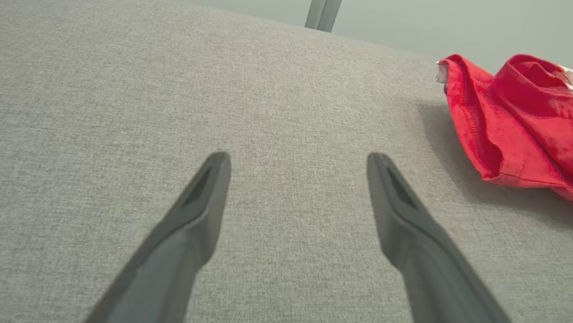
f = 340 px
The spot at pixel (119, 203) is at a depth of 17.5 cm.
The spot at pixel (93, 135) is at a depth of 19.8 cm.
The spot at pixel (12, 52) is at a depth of 23.1 cm.
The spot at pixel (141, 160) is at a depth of 19.5 cm.
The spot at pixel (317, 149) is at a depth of 24.1 cm.
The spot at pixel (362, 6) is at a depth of 74.5 cm.
